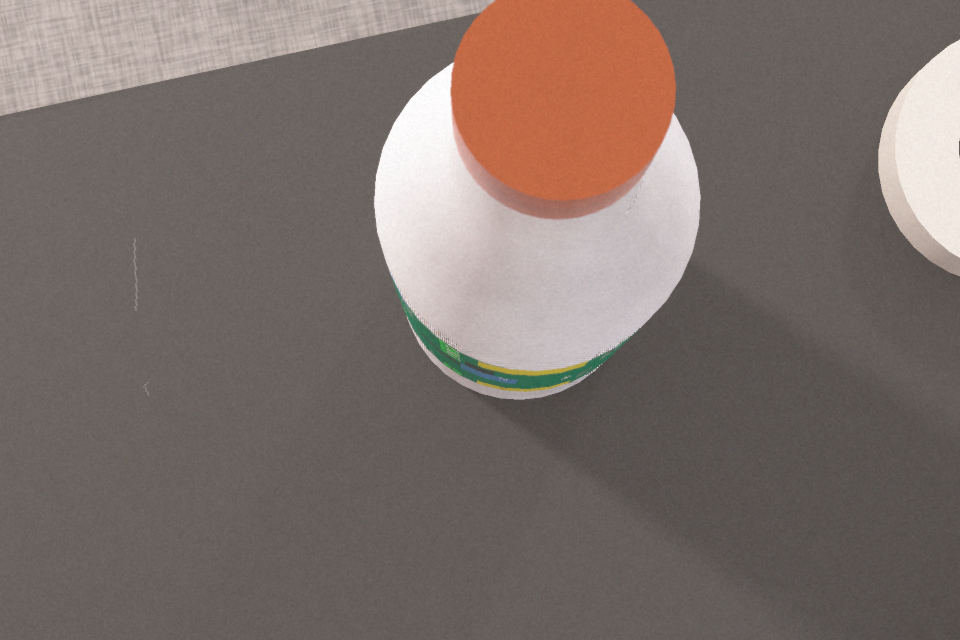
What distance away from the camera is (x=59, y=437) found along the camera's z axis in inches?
18.34

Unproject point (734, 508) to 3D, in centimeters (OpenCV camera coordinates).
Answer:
(6.5, 4.8, 46.5)

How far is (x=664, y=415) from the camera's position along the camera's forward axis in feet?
1.533

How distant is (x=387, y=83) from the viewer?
0.475m

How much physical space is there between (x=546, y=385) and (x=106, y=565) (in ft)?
0.433

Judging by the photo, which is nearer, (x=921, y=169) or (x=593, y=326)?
(x=593, y=326)

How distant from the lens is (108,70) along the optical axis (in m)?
1.170

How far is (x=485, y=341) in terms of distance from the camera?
0.325 meters

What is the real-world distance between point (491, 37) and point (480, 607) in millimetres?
248

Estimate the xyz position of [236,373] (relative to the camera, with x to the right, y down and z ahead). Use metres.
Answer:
(-0.063, 0.014, 0.468)

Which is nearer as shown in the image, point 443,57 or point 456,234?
point 456,234

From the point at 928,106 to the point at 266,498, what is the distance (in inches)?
7.69

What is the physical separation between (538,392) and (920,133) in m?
0.117

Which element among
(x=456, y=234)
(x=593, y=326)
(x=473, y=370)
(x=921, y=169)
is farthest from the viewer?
(x=921, y=169)

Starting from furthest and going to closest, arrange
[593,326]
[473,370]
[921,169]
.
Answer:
[921,169] > [473,370] > [593,326]

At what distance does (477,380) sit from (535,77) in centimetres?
18.3

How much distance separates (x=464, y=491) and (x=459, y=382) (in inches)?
1.11

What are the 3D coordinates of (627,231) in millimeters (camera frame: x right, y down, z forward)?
(24, -14, 296)

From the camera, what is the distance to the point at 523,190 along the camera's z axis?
23.9 cm

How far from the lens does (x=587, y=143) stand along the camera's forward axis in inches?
9.43

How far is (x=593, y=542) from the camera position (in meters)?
0.464

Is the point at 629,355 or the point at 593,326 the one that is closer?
the point at 593,326

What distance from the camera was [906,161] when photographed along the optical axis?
0.454 metres
